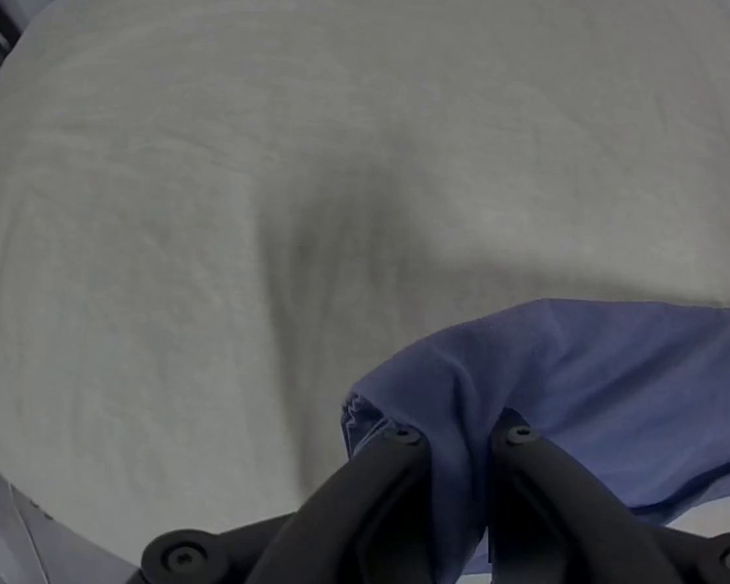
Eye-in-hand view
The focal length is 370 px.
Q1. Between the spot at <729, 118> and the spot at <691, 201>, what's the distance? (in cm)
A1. Around 21.5 centimeters.

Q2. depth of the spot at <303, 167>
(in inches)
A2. Around 10.3 inches.

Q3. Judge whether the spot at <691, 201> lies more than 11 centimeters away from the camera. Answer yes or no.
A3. Yes.

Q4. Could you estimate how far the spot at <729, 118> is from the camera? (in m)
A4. Around 0.279 meters.

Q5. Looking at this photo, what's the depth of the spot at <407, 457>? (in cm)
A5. Around 8.5 centimeters.

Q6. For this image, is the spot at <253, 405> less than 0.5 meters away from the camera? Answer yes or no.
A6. Yes.

